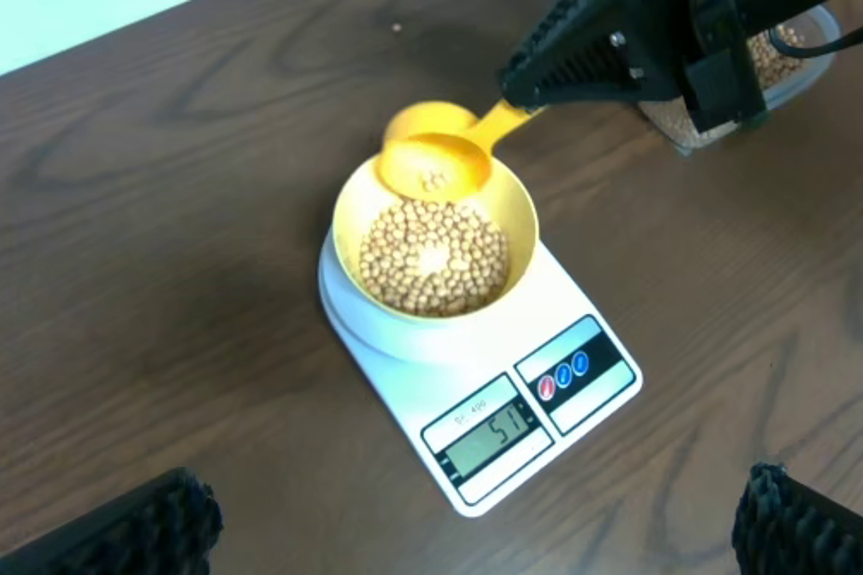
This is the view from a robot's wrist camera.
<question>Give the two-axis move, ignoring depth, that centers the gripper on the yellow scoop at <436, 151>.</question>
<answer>Jog 2.5 centimetres left and 1.3 centimetres up.</answer>
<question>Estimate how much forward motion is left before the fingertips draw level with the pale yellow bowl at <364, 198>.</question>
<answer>I'd say 26.2 centimetres.</answer>
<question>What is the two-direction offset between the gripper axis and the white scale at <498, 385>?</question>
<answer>Shift 1.1 centimetres right and 12.8 centimetres down.</answer>
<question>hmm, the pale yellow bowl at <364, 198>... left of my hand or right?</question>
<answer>Going by the photo, left.</answer>
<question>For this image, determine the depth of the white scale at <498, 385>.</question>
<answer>35.6 centimetres or so.</answer>
